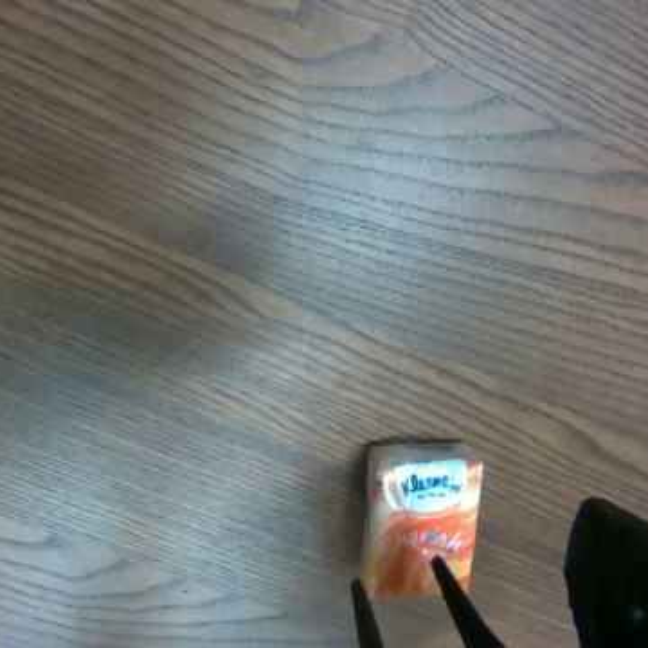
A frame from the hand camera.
The packet at (x=427, y=476) has a depth from the camera of twenty-seven centimetres.
The span of the packet at (x=427, y=476) from edge to edge is five centimetres.
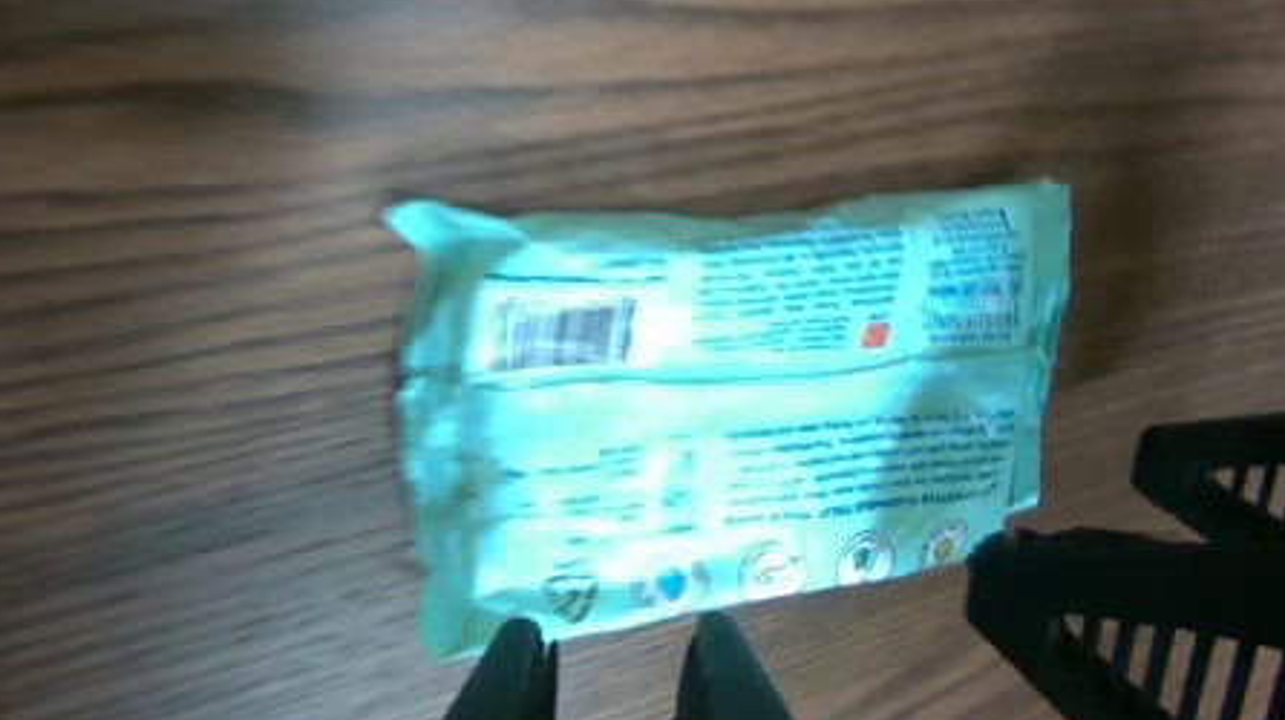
The snack pouch at (x=718, y=404) has a depth from the camera of sixteen centimetres.
The span of the snack pouch at (x=718, y=404) from edge to edge is seven centimetres.
